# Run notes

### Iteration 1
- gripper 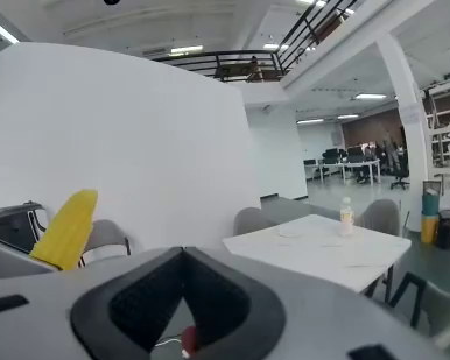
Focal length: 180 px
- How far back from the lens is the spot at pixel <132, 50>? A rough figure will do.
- That's 16 ft.
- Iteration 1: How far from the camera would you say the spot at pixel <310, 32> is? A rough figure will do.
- Depth: 9 ft.
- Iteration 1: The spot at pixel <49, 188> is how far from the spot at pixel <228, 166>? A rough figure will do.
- 7 ft or so.

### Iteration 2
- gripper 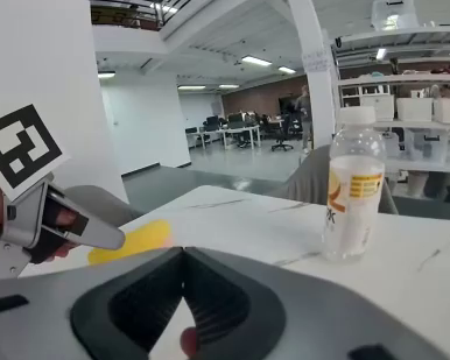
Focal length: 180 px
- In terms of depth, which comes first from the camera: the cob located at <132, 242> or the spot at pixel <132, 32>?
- The closer one is the cob located at <132, 242>.
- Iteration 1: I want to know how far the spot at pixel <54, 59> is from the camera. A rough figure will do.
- Roughly 4 ft from the viewpoint.
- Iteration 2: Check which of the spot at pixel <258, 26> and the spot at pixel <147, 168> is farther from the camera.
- Farther: the spot at pixel <147, 168>
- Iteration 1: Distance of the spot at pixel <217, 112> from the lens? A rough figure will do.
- The camera is 6 ft from the spot at pixel <217, 112>.
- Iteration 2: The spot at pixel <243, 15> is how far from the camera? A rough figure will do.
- It's 7 ft away.
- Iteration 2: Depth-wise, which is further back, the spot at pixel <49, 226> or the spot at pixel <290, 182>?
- the spot at pixel <290, 182>
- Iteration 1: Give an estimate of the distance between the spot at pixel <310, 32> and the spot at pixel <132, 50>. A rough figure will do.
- Just about 19 ft.
